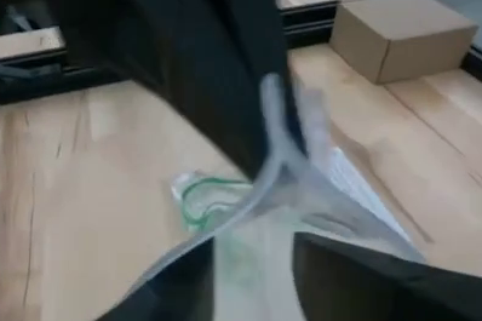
Distance from the claw tips to the cardboard box @ (401,38) is estimated at 36.5 cm.
